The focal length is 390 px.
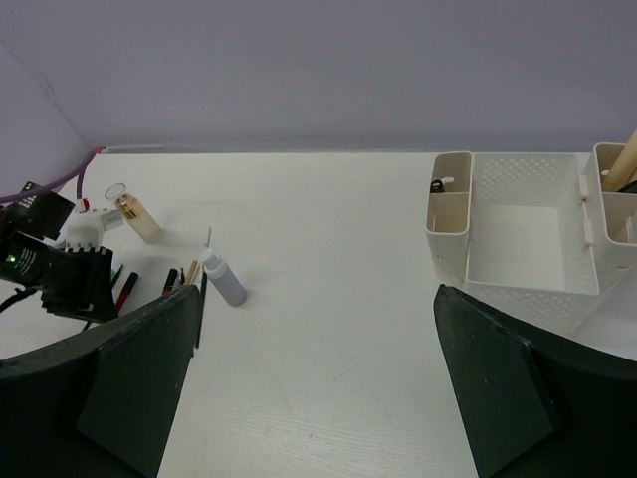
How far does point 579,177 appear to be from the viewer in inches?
16.96

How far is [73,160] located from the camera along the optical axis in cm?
91.8

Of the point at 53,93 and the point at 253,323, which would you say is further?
the point at 53,93

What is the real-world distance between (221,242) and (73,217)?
21.6 cm

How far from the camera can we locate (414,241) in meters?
0.564

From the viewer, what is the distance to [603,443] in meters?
0.061

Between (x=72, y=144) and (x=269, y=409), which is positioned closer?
(x=269, y=409)

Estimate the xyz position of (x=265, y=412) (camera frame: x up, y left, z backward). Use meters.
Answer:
(-0.208, 0.059, -0.463)

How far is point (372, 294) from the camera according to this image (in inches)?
20.78

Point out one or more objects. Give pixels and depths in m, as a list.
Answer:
- tan stick [622,164]: 0.403 m
- white box [528,240]: 0.521 m
- amber bottle [140,220]: 0.650 m

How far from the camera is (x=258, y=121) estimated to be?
29.99 inches

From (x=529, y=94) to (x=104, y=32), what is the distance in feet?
2.343

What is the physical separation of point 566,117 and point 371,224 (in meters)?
0.338

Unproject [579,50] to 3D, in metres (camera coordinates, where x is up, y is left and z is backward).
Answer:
(0.247, -0.349, -0.511)

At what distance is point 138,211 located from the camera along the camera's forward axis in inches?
25.22

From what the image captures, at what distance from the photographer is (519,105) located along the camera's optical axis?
1.950 feet

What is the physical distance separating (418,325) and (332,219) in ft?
0.724

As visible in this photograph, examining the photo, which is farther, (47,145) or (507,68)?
(47,145)
